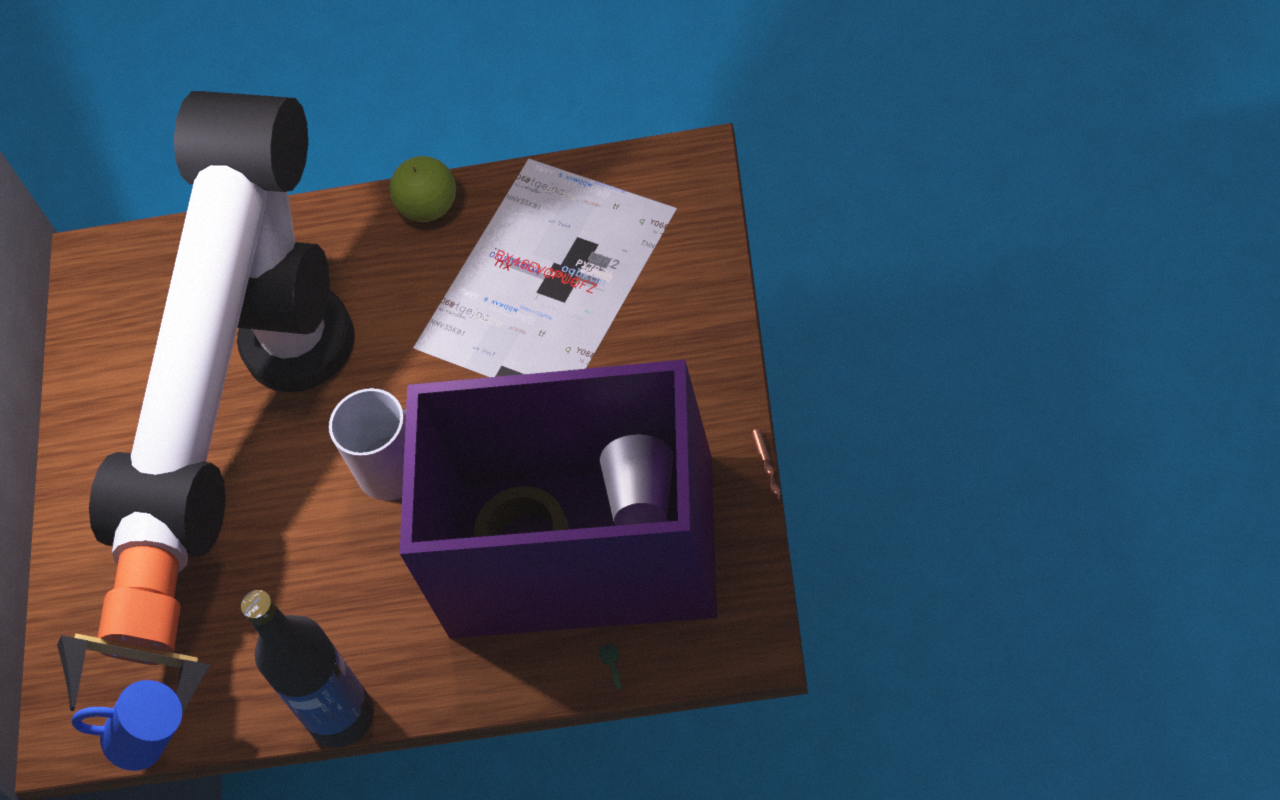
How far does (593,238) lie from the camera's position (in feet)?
8.602

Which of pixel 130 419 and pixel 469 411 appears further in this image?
pixel 130 419

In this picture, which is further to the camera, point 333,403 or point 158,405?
point 333,403

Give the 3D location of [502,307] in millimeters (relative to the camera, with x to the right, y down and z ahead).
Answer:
(-166, -112, 2593)

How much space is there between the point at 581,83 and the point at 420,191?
1070 millimetres

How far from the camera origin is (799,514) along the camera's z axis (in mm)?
3172

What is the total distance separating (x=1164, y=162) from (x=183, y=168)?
5.467ft

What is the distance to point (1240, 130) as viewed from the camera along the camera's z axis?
3.380m

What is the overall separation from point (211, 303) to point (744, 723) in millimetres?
1068

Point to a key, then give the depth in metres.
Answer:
(610, 660), 2.341 metres

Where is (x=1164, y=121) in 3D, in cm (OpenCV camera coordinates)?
(83.2, -44.2, 341.1)

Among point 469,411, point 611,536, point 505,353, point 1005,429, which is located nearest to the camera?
point 611,536

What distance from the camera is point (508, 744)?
10.056 feet

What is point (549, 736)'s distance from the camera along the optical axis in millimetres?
3061

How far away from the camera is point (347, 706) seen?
2282 mm

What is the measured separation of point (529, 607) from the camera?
2.319m

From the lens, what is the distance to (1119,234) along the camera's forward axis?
10.897 ft

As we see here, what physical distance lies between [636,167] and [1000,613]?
0.872 metres

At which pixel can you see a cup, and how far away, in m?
(637, 479), 2.291 m
